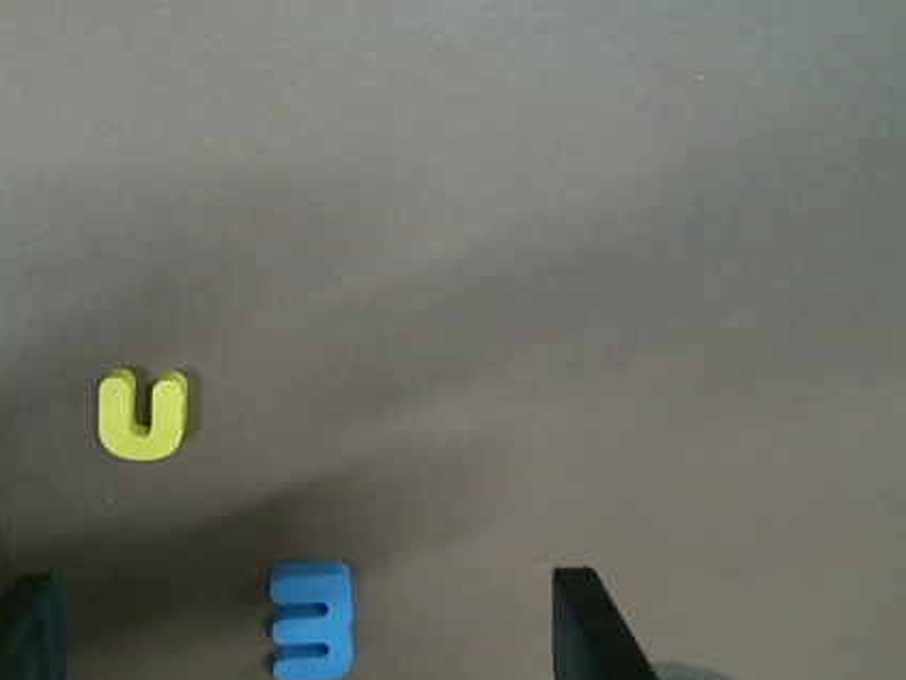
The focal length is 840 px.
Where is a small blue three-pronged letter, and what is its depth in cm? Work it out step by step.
Pixel: (313, 620)
Edges: (270, 624), (354, 624)
Size in the image = 354 - 270 = 84 px
Actual size: about 2.5 cm
Distance from the camera = focal length * actual size / size in the image = 840 * 2.5 / 84 = 25.0 cm
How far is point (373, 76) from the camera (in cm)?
22.2
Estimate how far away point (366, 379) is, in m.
0.24
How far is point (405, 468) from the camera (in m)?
0.25
